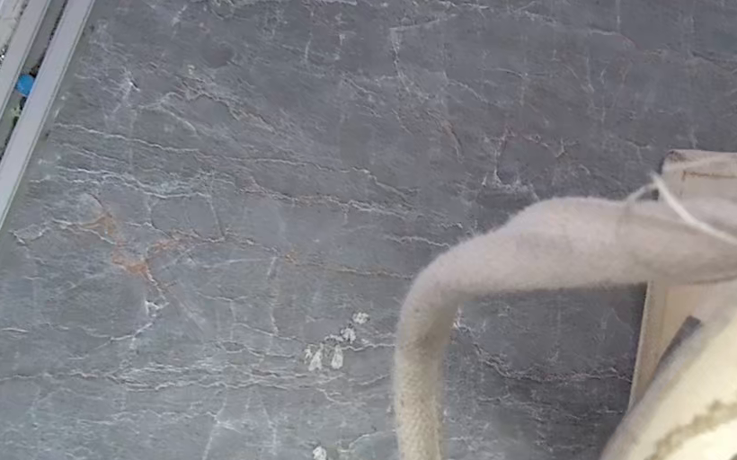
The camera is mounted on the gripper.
**Along the viewing direction, how far away is the point at (172, 234) in cm?**
32.9

**Does the point at (690, 2) sit beyond the 40 cm mark from the camera?**
No

**Where along the depth axis is the point at (270, 225), counting from the camera in cm?**
32.5

**distance from camera to the point at (170, 379) in cm?**
31.6

**please estimate depth for the point at (196, 334)
(Unit: cm)**
31.9

**Estimate the camera's range to the point at (541, 416). (Unit: cm)**
29.4

**I want to know how far the point at (690, 2) is from the point at (196, 334). (Unit: cm)**
31.3

